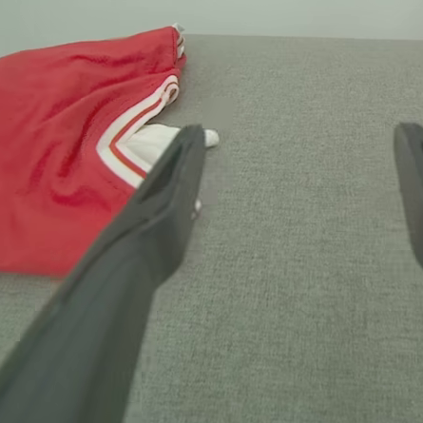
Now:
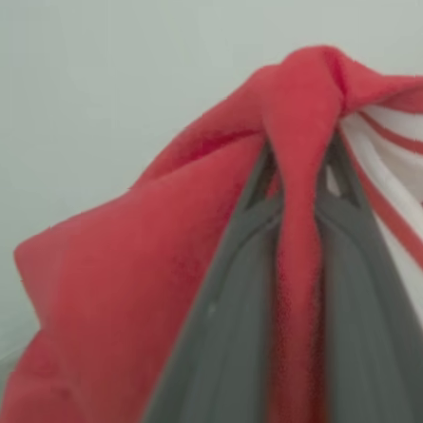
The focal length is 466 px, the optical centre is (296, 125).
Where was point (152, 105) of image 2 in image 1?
out of view
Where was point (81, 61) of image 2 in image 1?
out of view
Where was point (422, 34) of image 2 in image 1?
out of view
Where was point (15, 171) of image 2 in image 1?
out of view
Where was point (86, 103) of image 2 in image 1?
out of view
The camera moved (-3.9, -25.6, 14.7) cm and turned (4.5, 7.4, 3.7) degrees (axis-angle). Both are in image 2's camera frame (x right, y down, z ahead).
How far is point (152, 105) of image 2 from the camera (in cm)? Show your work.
In image 1: out of view, so can't triangulate
Depth by eye ~ 43.8 cm
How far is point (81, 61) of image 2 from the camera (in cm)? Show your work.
In image 1: out of view, so can't triangulate
Depth by eye ~ 41.8 cm
